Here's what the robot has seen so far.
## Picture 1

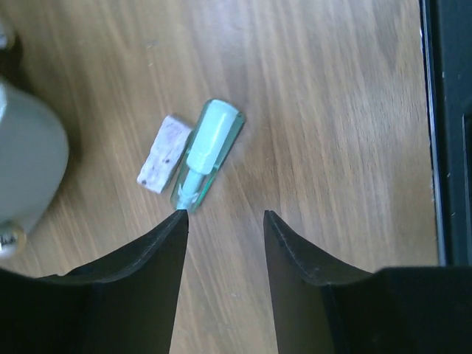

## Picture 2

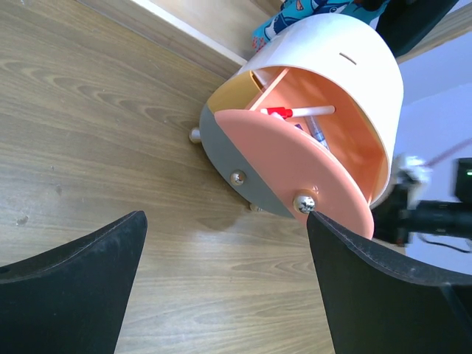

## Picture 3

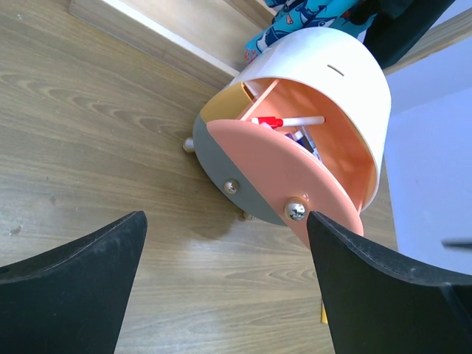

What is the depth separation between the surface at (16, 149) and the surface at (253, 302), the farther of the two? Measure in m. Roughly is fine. 0.17 m
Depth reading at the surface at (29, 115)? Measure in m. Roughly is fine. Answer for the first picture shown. 0.14 m
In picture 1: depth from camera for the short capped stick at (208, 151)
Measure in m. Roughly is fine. 0.19 m
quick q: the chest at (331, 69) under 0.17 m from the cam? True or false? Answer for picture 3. false
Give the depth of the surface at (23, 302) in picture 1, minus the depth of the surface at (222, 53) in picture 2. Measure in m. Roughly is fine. -0.42 m
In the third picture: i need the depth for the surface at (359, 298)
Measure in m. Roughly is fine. 0.09 m
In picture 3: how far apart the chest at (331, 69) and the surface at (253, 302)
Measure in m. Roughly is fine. 0.37 m
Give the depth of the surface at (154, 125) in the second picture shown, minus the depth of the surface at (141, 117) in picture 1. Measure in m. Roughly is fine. 0.20 m
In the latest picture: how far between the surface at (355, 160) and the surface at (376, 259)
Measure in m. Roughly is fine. 0.34 m
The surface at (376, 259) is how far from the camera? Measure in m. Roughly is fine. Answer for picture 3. 0.08 m
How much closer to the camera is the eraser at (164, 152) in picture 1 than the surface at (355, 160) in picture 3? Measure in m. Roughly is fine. 0.20 m
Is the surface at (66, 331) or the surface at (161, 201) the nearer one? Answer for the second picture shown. the surface at (66, 331)
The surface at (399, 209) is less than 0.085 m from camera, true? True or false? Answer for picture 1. false
